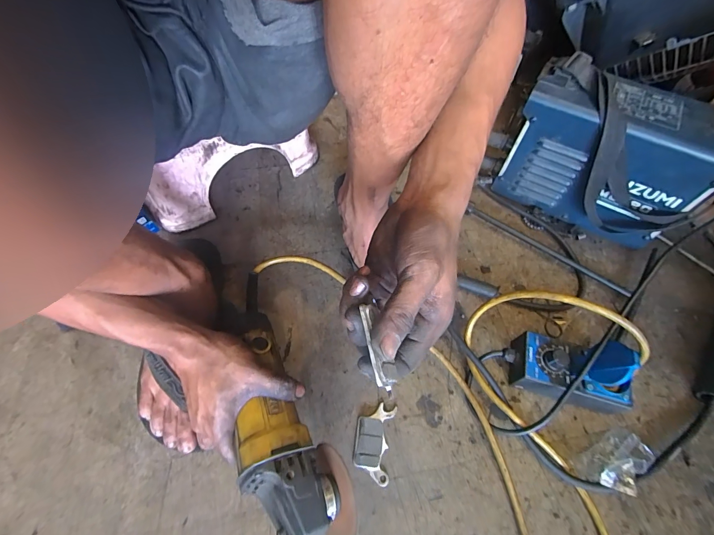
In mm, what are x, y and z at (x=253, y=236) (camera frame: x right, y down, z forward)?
(-160, -48, 525)

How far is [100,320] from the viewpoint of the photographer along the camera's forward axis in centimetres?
28.8

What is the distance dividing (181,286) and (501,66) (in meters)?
0.366

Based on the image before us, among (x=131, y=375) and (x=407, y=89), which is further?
(x=131, y=375)

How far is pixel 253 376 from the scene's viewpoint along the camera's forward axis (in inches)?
12.03

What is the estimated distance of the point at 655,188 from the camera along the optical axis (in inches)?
17.70

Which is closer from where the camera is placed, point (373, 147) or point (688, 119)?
point (373, 147)

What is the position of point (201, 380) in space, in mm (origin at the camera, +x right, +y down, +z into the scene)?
(-140, 102, 305)

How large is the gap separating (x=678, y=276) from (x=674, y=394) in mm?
192

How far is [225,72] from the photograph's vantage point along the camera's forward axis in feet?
1.084

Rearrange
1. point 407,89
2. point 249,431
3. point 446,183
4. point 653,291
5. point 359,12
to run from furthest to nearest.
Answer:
point 653,291 → point 249,431 → point 446,183 → point 407,89 → point 359,12

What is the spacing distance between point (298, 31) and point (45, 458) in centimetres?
49.5

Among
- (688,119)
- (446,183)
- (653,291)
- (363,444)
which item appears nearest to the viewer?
(446,183)

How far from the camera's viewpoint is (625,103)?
438 millimetres

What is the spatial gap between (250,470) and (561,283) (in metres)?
0.470

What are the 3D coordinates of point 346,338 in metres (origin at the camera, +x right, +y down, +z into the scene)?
(-0.014, 0.093, 0.444)

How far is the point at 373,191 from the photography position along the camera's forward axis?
0.357 m

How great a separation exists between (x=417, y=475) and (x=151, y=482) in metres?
0.285

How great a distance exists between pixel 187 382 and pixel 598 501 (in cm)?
44.1

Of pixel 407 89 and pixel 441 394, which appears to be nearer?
pixel 407 89

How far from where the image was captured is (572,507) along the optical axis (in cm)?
36.1

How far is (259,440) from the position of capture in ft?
0.946

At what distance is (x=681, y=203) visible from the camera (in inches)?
17.50
